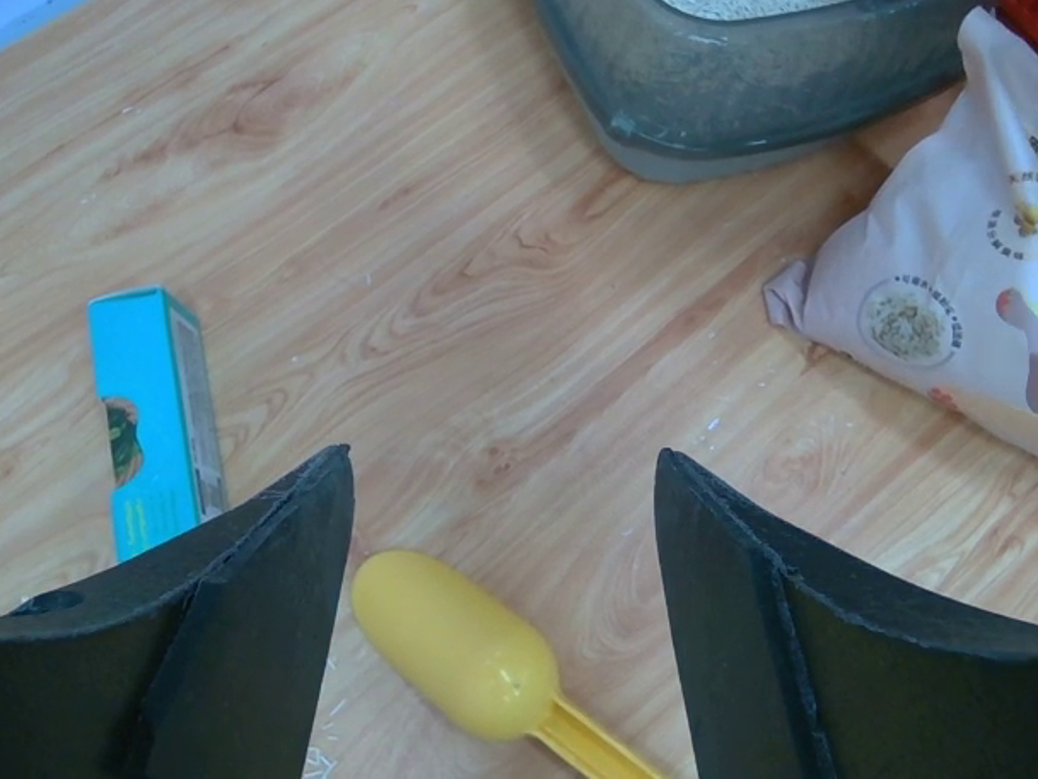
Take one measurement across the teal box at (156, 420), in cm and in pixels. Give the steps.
True span ≈ 5.2 cm
Endpoints: (109, 427), (212, 414)
Span in pixels = √((212 − 109)² + (427 − 414)²) = 104 px
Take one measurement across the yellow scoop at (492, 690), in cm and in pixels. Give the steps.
True span ≈ 5.5 cm
Endpoints: (462, 726), (540, 636)
Span in pixels = √((540 − 462)² + (726 − 636)²) = 119 px
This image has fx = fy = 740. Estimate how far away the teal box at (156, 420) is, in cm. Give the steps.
Depth = focal length × true span / span in pixels = 740 × 5.2 / 104 = 37.0 cm
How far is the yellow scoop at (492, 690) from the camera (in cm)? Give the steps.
Depth = focal length × true span / span in pixels = 740 × 5.5 / 119 = 34.2 cm
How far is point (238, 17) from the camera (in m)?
0.50
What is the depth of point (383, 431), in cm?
41.8
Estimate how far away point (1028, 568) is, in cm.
39.8
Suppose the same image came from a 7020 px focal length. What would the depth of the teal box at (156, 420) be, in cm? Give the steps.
Depth = focal length × true span / span in pixels = 7020 × 5.2 / 104 = 351.0 cm
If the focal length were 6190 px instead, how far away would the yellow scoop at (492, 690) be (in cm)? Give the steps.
Depth = focal length × true span / span in pixels = 6190 × 5.5 / 119 = 286.1 cm
